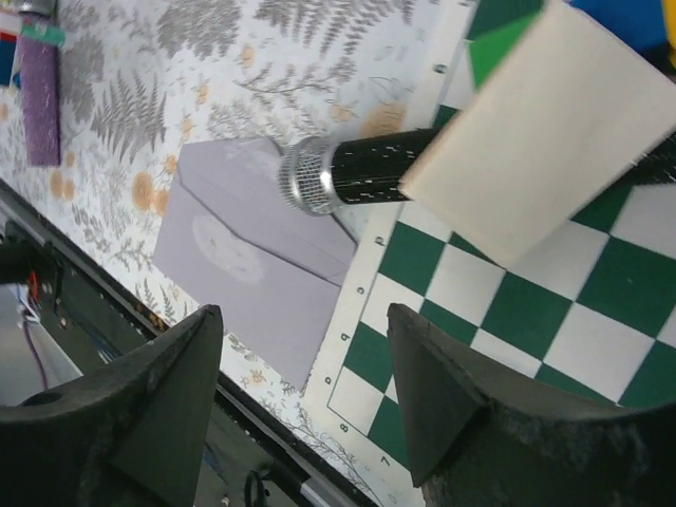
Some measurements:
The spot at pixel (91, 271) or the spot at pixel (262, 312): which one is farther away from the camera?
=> The spot at pixel (91, 271), I'd say.
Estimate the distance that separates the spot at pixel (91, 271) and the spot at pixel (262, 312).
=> 30.0 centimetres
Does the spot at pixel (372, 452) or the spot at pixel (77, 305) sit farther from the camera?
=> The spot at pixel (77, 305) is further away.
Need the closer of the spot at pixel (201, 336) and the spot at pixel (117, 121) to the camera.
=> The spot at pixel (201, 336), by the look of it.
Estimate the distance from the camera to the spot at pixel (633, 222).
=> 22.5 centimetres or so.
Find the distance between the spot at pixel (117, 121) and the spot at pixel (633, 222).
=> The distance is about 48.4 centimetres.
